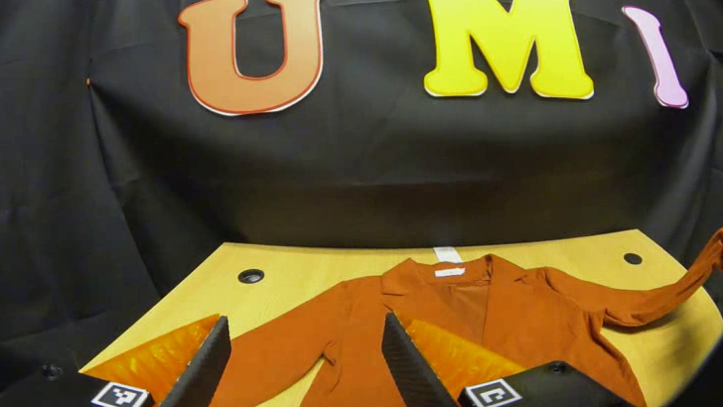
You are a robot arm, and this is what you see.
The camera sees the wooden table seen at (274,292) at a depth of 54.0 centimetres.
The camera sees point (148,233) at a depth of 67.0 centimetres.
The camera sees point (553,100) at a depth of 48.2 centimetres.
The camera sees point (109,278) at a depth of 57.6 centimetres.
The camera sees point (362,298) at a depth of 51.5 centimetres.
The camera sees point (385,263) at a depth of 62.8 centimetres.
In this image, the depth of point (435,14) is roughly 45.6 centimetres.
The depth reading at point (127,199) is 61.6 centimetres.
